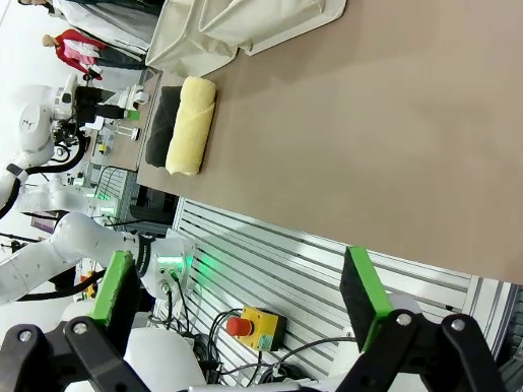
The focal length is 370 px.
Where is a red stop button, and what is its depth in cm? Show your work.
Position in the image: (242, 327)
Edges: (225, 327), (253, 327)
Apparent size = 253 - 225 = 28 px
True size ≈ 5.2 cm
Distance = focal length · true size / apparent size = 370 · 5.2 / 28 = 68.7 cm
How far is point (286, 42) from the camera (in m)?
0.630
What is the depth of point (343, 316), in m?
0.560
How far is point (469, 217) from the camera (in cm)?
29.5
